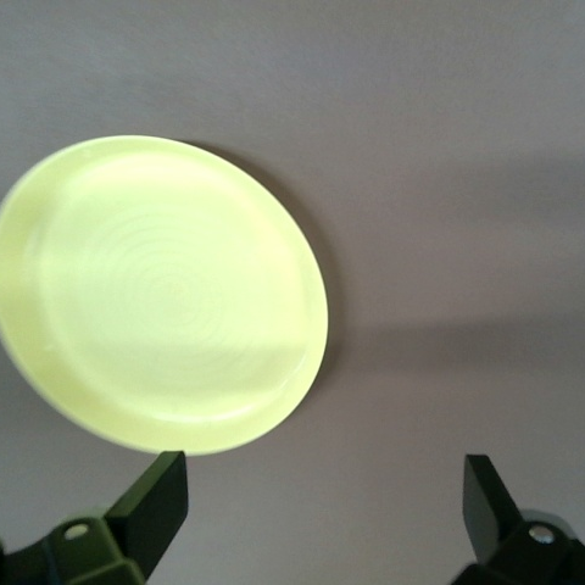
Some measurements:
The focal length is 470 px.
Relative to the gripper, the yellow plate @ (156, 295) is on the left.
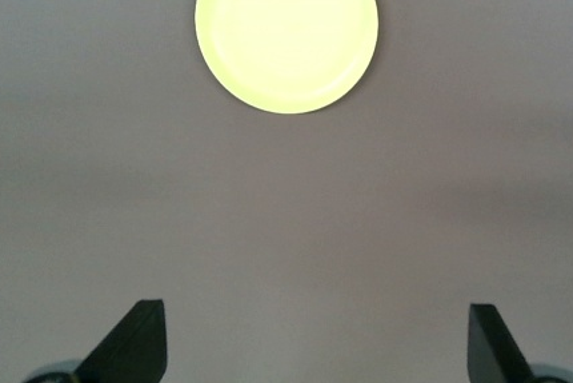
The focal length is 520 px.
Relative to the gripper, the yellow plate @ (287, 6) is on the left.
